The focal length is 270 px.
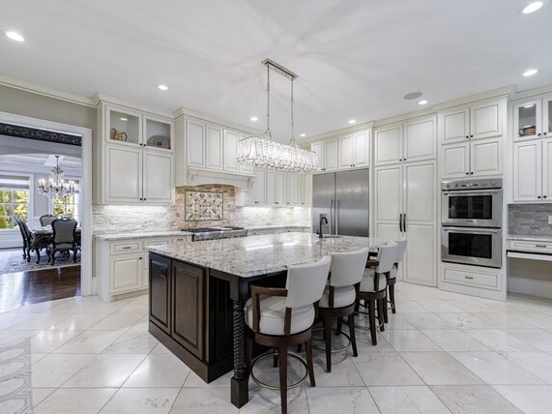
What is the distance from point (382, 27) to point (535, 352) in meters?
3.19

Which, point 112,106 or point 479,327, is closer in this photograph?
point 479,327

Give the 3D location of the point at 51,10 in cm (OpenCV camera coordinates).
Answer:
(-182, -159, 213)

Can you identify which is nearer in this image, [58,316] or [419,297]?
[58,316]

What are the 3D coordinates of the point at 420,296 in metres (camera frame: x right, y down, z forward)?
(2.08, 1.29, 3.94)

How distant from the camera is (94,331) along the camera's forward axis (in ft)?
9.07

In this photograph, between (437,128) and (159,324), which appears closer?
(159,324)

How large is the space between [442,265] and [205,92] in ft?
14.3

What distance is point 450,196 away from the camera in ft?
13.6

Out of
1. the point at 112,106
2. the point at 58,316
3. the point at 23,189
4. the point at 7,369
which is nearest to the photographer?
the point at 7,369

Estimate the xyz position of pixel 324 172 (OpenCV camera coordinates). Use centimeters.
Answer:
(102, -72, 571)

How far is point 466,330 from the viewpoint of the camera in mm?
2883

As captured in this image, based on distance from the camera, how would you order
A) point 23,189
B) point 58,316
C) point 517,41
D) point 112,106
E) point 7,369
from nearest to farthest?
1. point 7,369
2. point 517,41
3. point 58,316
4. point 112,106
5. point 23,189

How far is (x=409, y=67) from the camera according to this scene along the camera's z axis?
3.08m

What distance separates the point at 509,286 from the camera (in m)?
4.17

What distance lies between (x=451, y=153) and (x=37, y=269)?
801cm

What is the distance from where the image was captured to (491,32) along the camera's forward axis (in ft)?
8.21

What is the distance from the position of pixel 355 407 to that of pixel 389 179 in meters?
3.84

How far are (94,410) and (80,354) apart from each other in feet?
2.79

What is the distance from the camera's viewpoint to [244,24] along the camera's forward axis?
2.33 metres

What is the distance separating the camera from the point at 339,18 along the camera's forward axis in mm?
2268

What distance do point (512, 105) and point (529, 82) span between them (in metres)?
0.43

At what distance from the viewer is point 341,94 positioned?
12.4 ft
